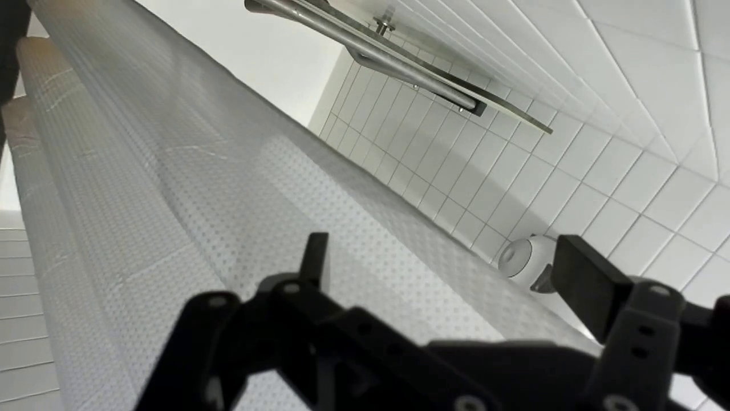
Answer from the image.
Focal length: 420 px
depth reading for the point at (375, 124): 148.3 cm
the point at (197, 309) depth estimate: 10.4 cm
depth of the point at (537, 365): 9.0 cm
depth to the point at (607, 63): 41.7 cm
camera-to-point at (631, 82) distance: 44.5 cm
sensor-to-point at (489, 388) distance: 8.3 cm
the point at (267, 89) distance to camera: 150.6 cm
